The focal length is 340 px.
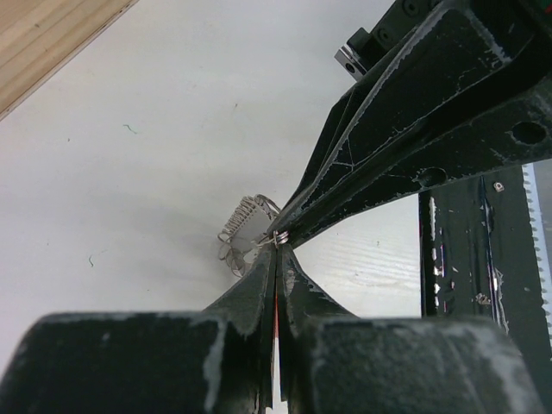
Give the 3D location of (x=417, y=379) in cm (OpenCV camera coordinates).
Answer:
(1.2, 1.5, 3.0)

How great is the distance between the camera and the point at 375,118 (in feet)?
0.363

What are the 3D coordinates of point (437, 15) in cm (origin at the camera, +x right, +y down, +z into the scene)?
(3.8, -4.6, 8.1)

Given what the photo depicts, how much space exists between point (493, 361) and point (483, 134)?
0.081m

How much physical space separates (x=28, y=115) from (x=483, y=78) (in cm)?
39.3

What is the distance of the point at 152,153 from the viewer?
33.4 centimetres

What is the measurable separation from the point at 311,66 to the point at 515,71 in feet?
1.097

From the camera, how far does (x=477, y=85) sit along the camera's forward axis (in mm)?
92

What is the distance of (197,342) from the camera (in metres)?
0.032

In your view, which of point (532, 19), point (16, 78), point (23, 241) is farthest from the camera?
point (16, 78)

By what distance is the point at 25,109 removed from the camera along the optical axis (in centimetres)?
33.2

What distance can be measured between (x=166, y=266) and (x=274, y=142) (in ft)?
0.538

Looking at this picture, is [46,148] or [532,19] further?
[46,148]

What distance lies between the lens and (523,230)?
1.156 feet

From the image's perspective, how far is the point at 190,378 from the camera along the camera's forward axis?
0.098 feet

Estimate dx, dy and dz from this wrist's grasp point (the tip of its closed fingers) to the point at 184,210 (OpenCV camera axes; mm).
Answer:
(-90, -16, 170)

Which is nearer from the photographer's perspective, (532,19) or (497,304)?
(532,19)

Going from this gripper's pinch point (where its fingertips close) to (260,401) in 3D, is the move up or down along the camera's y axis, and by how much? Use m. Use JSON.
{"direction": "down", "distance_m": 0.023}

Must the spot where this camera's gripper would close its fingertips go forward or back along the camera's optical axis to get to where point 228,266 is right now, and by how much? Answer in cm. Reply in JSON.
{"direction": "forward", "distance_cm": 15.7}

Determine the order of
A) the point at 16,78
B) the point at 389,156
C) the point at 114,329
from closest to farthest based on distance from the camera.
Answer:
1. the point at 114,329
2. the point at 389,156
3. the point at 16,78

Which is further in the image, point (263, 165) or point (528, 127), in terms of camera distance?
point (263, 165)

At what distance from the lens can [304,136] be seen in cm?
36.2

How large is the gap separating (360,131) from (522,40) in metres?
0.050

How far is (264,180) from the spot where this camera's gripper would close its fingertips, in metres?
0.196

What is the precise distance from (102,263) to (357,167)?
26.0 centimetres

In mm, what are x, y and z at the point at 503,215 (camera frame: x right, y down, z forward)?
(237, 9, 356)

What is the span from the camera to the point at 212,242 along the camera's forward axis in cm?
31.3
